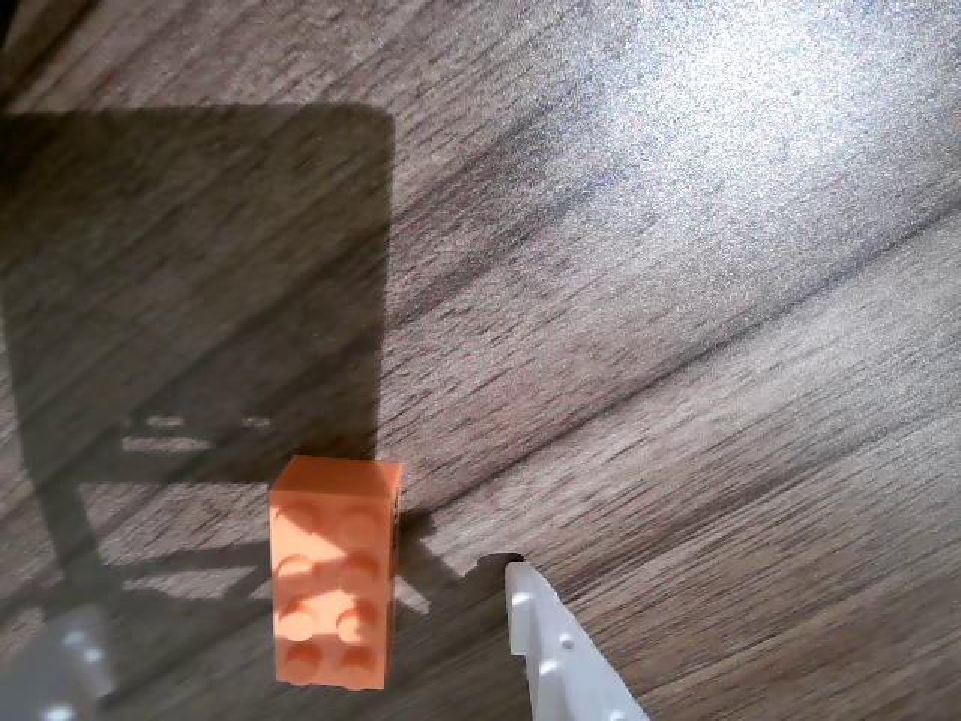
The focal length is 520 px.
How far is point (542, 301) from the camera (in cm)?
7.1
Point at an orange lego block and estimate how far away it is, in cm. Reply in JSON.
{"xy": [335, 506], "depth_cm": 7.1}
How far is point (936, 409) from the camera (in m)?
0.073
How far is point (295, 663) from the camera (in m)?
0.077
